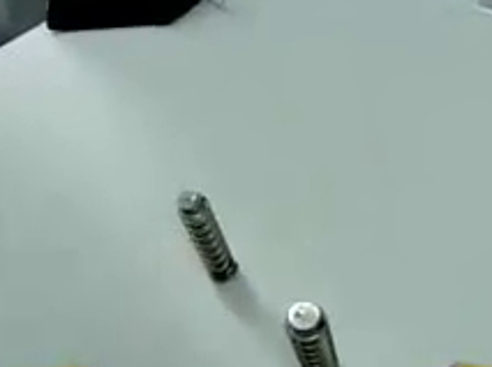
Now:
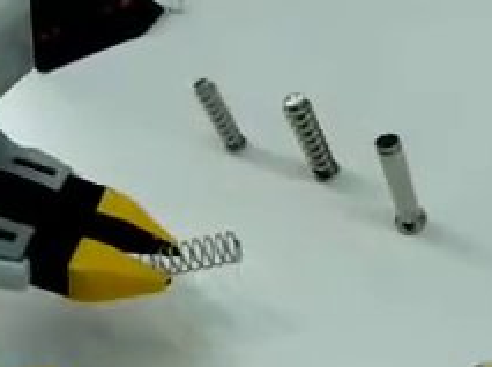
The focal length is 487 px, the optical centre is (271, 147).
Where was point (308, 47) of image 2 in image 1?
[357, 135]
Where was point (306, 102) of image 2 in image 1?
[320, 321]
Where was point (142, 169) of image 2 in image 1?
[105, 245]
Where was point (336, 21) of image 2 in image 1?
[402, 105]
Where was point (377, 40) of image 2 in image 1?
[448, 162]
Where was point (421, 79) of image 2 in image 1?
[489, 261]
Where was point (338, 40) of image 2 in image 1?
[398, 140]
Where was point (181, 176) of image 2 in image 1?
[145, 283]
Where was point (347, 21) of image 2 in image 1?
[416, 111]
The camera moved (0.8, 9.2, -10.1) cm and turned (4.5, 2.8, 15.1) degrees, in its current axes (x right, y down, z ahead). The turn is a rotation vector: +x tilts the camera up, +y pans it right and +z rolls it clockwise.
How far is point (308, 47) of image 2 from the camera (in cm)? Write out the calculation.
In image 1: (357, 135)
Lens distortion: small
With the camera's turn undone = (357, 135) rotated by (-4.5, -2.8, -15.1) degrees = (332, 154)
Parallax in y = 154 - 47 = 107 px
Pixels from centre = 154 - 147 = 7 px
Depth = (focal length × move down - pixels from centre × move ahead) / parallax = (487 × 9.2 - 7 × (-10.1)) / 107 = (4480.4 - (-70.7)) / 107 = 4551.1 / 107 = 42.5 cm
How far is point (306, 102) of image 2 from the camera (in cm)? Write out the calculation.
In image 1: (320, 321)
Lens distortion: too large to triangulate
Depth by eye ≈ 26.0 cm
